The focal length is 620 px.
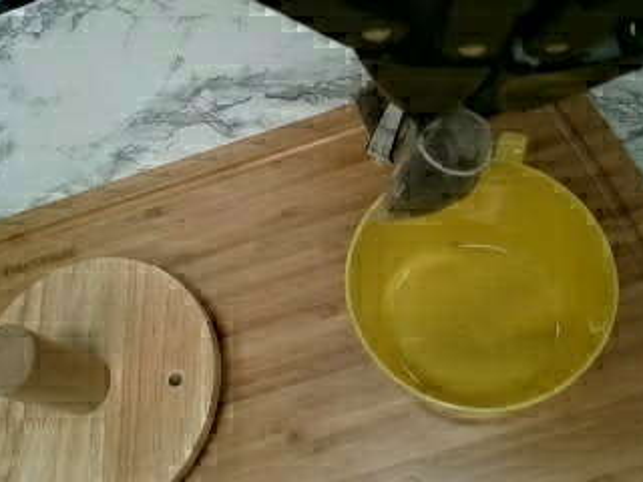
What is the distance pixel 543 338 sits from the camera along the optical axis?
30.8 cm

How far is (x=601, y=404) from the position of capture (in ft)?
0.983

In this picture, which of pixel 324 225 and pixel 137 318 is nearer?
pixel 137 318

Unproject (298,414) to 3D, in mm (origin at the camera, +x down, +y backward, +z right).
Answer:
(91, -326, -12)

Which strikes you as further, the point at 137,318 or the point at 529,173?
the point at 137,318

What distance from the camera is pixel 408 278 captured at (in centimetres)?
33.4

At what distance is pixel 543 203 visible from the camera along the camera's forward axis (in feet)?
0.898

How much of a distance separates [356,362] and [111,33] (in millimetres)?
332

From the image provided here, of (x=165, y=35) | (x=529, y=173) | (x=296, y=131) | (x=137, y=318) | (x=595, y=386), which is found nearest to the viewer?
(x=529, y=173)

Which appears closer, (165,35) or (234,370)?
(234,370)

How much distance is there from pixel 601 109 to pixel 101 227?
1.045 feet

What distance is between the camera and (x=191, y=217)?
1.262 feet

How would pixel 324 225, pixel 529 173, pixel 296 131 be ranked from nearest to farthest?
pixel 529 173 → pixel 324 225 → pixel 296 131

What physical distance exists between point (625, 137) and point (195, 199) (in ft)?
0.862

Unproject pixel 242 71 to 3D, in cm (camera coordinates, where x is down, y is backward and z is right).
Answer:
(-12.2, -44.6, -5.7)

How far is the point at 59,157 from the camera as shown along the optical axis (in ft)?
1.471

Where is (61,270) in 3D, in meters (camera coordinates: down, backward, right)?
(0.017, -0.359, -0.149)

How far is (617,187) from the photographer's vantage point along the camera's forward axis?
0.339m

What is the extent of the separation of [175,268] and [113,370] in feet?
0.235

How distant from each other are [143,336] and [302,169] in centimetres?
13.6

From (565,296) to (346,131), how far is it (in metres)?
0.165

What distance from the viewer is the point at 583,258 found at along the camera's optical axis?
0.268 meters

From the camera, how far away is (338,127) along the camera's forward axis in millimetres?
391
